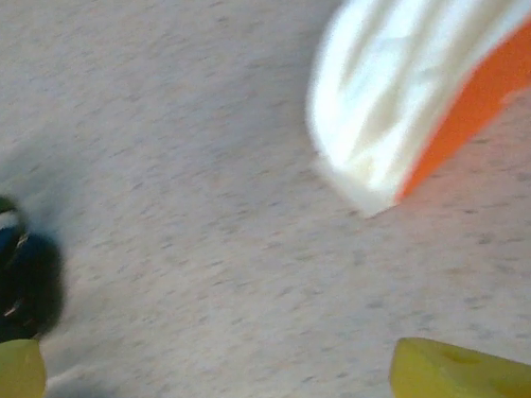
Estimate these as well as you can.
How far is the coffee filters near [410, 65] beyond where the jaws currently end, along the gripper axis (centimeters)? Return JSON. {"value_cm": 10.0}
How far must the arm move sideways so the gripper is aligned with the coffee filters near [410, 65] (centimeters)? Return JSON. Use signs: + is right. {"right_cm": 7.6}
